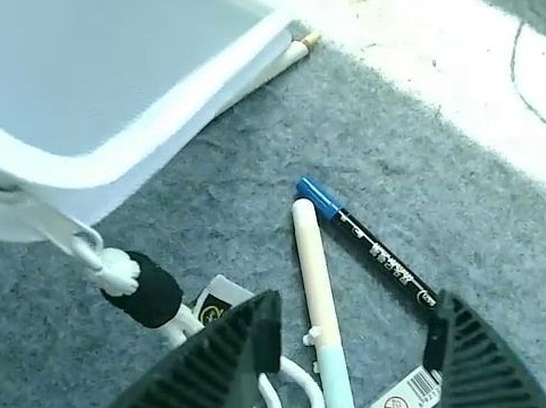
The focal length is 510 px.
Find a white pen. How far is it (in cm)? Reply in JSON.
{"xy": [324, 334], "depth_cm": 22.3}
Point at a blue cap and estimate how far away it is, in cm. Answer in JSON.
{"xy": [326, 204], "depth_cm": 24.7}
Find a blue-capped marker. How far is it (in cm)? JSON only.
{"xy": [309, 189], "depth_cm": 25.0}
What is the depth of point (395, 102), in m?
0.281
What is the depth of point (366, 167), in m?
0.265
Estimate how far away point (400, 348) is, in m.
0.233
